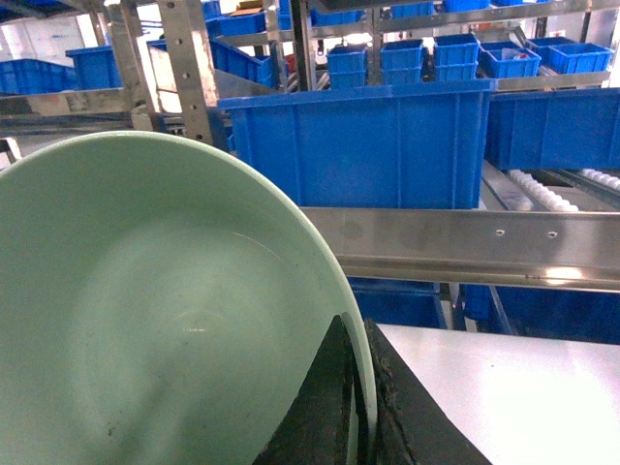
1. What's the range from the camera to the spot at pixel (93, 349)? Roughly is fine. Tell me briefly.
Estimated at 13 centimetres.
2. I'd like to know the distance between the green bowl located at (145, 320) and the spot at pixel (93, 349). Roughly is fine. Tell me briefly.
I get 2 centimetres.
3. Estimate the distance between the camera and the big blue crate located at (359, 144). Roughly is fine. Tell me briefly.
50 centimetres or so.
